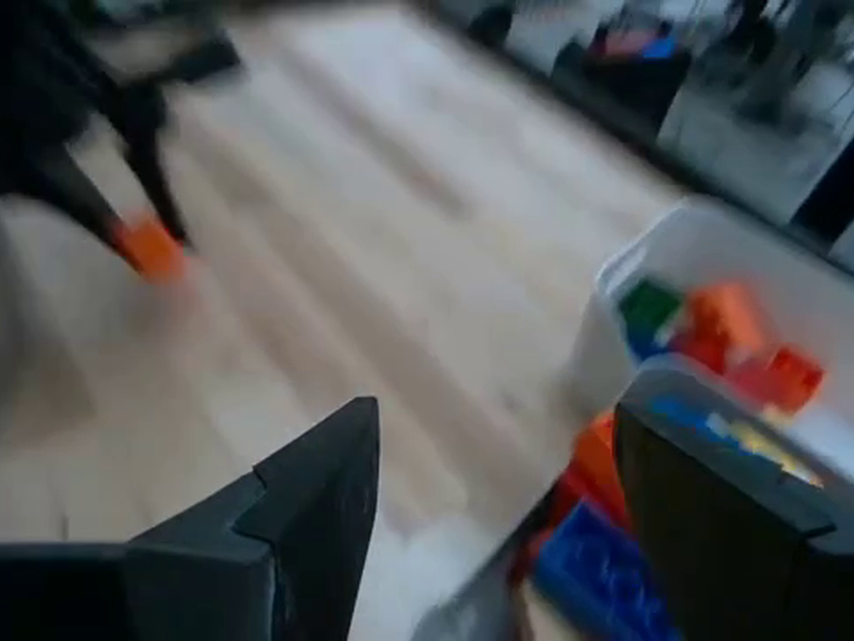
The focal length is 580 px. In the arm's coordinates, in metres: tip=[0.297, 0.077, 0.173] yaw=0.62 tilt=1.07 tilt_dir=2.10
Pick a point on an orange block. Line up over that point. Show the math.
Orange block: at (146, 246)
Going straight down, the gripper lands: below the image
Gap right in the image ≈ -0.162 m
Gap up in the image ≈ 0.190 m
Image right, in the arm's axes = (cos(yaw), sin(yaw)) = (cos(0.62), sin(0.62)) = (0.814, 0.581)
Image up, in the arm's axes = (-sin(yaw), cos(yaw)) = (-0.581, 0.814)
Move = gap right * image right + gap up * image up = -0.162 * (0.814, 0.581) + 0.190 * (-0.581, 0.814) = (-0.242, 0.061) m
Target = tip + move = (0.297, 0.077) + (-0.242, 0.061) = (0.055, 0.138) m
Distance to move = sqrt((-0.242)^2 + 0.061^2) = 0.250 m
Already lined up (within 0.02 m)? 0.250 >= 0.02, so no
